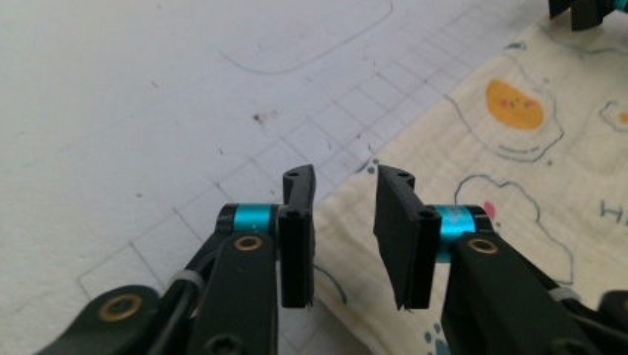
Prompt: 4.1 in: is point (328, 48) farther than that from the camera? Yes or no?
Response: yes

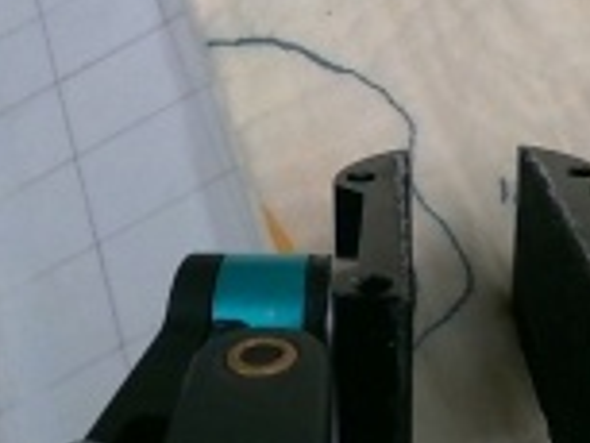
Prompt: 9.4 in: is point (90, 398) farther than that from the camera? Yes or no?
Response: no

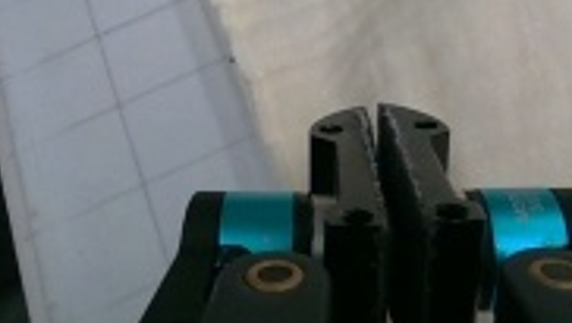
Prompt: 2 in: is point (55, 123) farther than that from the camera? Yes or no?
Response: yes

